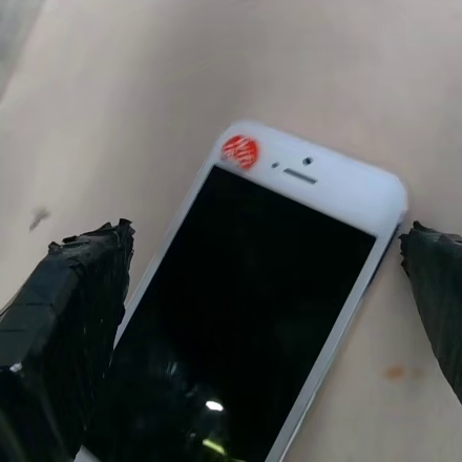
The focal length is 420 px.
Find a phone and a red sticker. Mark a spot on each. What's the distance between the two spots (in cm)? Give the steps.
Phone: at (326, 205), depth ≈ 11.5 cm
Red sticker: at (242, 149), depth ≈ 13.0 cm
Offset across the image ≈ 2.9 cm
Depth offset = 13.0 - 11.5 = 1.5 cm
Distance = √(offset across the image² + depth offset²) = √(2.9² + 1.5²) = 3.3 cm
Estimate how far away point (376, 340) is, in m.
0.102
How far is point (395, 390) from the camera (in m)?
0.098
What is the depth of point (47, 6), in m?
0.183
